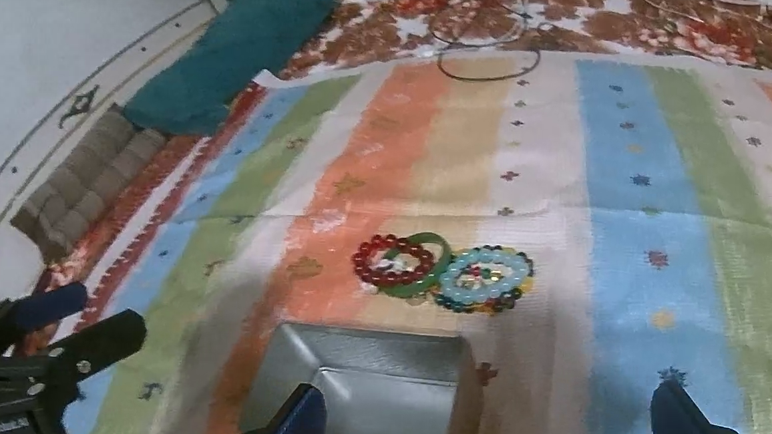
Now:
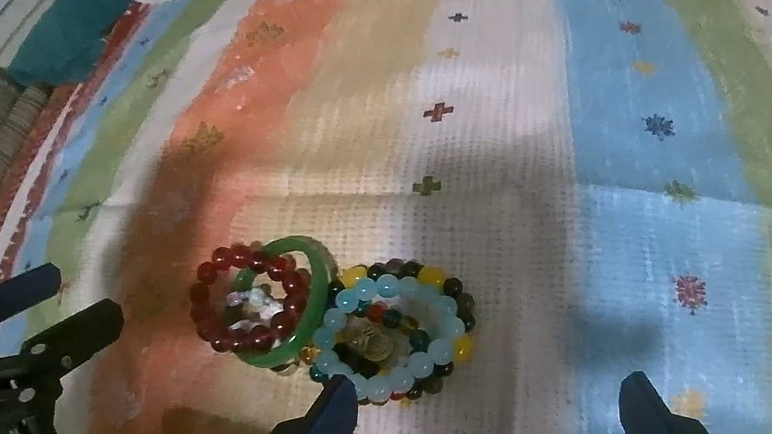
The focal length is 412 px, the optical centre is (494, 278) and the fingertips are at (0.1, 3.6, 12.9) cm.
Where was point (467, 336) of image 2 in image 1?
[529, 278]
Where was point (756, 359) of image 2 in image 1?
[707, 297]
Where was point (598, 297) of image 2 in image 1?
[601, 259]
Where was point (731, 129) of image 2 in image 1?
[689, 177]
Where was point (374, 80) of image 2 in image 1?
[468, 157]
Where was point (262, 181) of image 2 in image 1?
[399, 208]
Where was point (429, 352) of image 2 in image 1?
[508, 282]
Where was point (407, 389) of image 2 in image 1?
[496, 297]
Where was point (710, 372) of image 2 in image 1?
[675, 301]
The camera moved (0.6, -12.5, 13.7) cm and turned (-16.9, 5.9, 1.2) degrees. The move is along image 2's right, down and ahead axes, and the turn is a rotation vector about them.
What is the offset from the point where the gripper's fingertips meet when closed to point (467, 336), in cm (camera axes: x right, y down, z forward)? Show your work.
Match in image 1: (529, 278)
Lens distortion: small
Corrected for the turn = (529, 278) rotated by (16.9, -5.9, -1.2) degrees = (485, 153)
Parallax in y = 153 - 336 = -183 px
Pixels from centre = 153 - 278 = -125 px
Depth = (focal length * move down - pixels from centre * move ahead) / parallax = (412 * (-12.5) - (-125) * 13.7) / (-183) = (-5150 - (-1712.5)) / (-183) = -3437.5 / (-183) = 18.8 cm
Right of the camera = (x - centre x) * depth / focal length = (467 - 494) * 18.8 / 412 = -1.2 cm
Down from the camera = (y - centre y) * depth / focal length = (336 - 278) * 18.8 / 412 = 2.6 cm
Offset = (right, down, depth) - fingertips = (-1.2, 2.6, 18.8) - (0.1, 3.6, 12.9) = (-1.3, -1.0, 5.9) cm
Is that point where the fingertips would close? no
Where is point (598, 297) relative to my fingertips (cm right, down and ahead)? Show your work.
Match in image 1: (601, 259)
Lens distortion: small
Corrected for the turn = (601, 259) rotated by (16.9, -5.9, -1.2) degrees = (560, 132)
Parallax in y = 132 - 297 = -165 px
Pixels from centre = 132 - 278 = -146 px
Depth = (focal length * move down - pixels from centre * move ahead) / parallax = (412 * (-12.5) - (-146) * 13.7) / (-165) = (-5150 - (-2000.2)) / (-165) = -3149.8 / (-165) = 19.1 cm
Right of the camera = (x - centre x) * depth / focal length = (598 - 494) * 19.1 / 412 = 4.8 cm
Down from the camera = (y - centre y) * depth / focal length = (297 - 278) * 19.1 / 412 = 0.9 cm
Offset = (right, down, depth) - fingertips = (4.8, 0.9, 19.1) - (0.1, 3.6, 12.9) = (4.7, -2.7, 6.2) cm
Is that point where the fingertips would close? no
